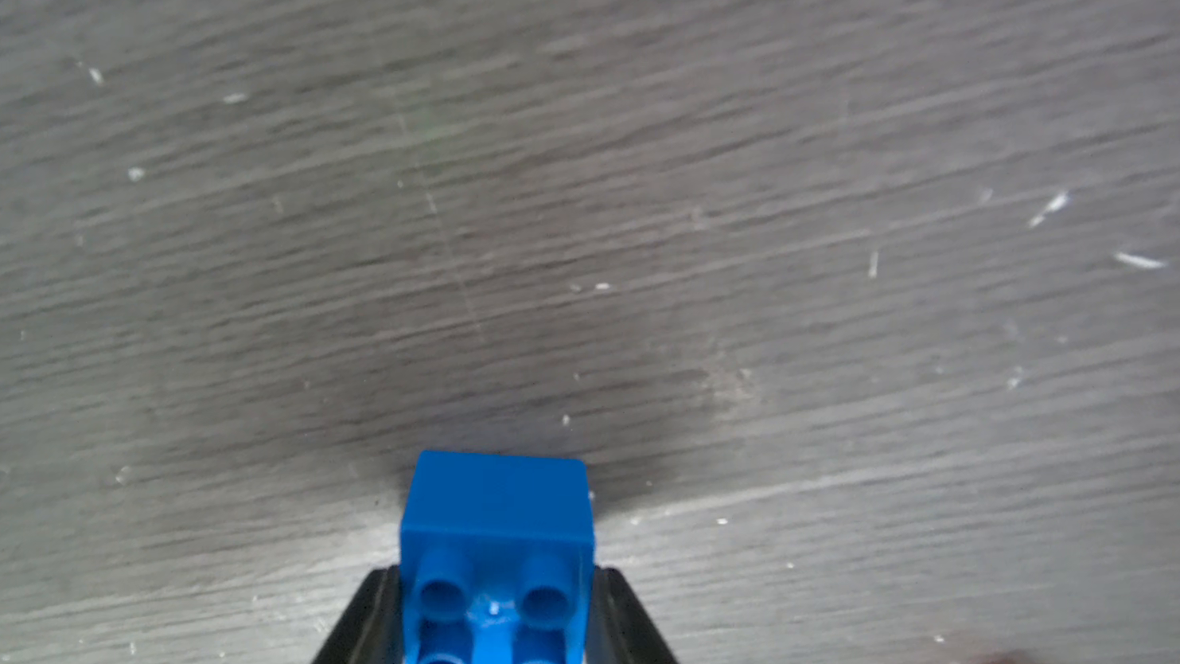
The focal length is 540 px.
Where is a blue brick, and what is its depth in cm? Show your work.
Pixel: (497, 528)
Endpoints: (400, 571), (591, 583)
Size in the image = sqrt((591 - 400)^2 + (583 - 571)^2) = 191 px
Actual size ≈ 3.1 cm
Depth = focal length * actual size / size in the image = 540 * 3.1 / 191 = 8.8 cm
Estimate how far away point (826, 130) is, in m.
0.077
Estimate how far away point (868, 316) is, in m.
0.086
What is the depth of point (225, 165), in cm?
8.5
